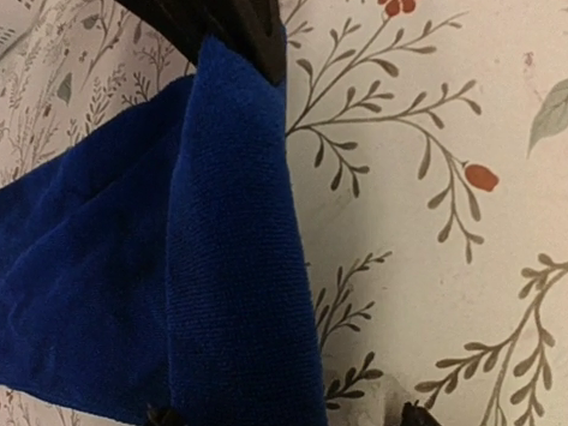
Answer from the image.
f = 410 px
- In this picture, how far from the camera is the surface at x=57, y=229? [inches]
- Looks like 7.5 inches.
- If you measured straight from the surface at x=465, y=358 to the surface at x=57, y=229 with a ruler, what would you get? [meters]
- ~0.193 meters
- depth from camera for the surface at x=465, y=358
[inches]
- 4.0 inches, roughly.
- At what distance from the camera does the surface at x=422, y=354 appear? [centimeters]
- Close to 10.7 centimeters.
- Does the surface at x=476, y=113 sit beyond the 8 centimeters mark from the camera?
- yes
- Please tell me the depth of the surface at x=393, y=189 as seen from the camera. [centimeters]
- 12.3 centimeters or so.
